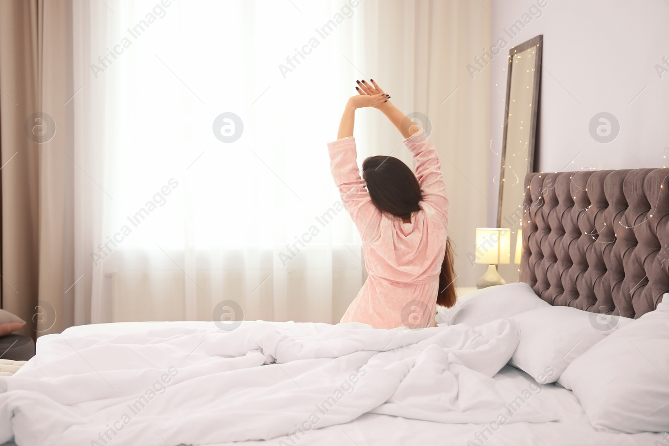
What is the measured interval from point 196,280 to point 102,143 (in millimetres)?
1093

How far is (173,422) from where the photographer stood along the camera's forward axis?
1.29 metres

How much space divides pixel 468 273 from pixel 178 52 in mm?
2511

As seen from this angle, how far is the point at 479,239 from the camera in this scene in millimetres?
3013

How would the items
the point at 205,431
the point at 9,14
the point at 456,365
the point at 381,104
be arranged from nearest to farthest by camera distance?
the point at 205,431 → the point at 456,365 → the point at 381,104 → the point at 9,14

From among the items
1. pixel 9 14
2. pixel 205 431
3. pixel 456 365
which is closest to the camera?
pixel 205 431

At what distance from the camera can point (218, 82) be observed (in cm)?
347

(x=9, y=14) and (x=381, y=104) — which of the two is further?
(x=9, y=14)

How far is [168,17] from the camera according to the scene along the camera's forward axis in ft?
11.2

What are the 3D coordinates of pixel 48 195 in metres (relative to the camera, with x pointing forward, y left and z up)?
(3.29, 1.83, 0.18)

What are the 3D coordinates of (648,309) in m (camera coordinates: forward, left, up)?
(1.82, -1.08, -0.30)

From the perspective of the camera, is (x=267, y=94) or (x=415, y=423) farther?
(x=267, y=94)

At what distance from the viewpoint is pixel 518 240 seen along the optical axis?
3.04m

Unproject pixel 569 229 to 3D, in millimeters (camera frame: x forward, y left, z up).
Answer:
(2300, -1029, -27)

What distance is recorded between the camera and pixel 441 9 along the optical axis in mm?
3586

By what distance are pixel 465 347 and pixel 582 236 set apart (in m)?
0.84

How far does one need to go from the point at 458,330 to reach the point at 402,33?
243 cm

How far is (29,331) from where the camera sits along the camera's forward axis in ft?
11.1

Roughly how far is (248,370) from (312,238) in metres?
2.07

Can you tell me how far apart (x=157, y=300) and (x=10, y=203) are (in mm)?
1103

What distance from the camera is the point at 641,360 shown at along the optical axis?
4.65 feet

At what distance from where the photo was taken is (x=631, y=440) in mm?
1339

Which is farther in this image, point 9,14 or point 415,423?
point 9,14
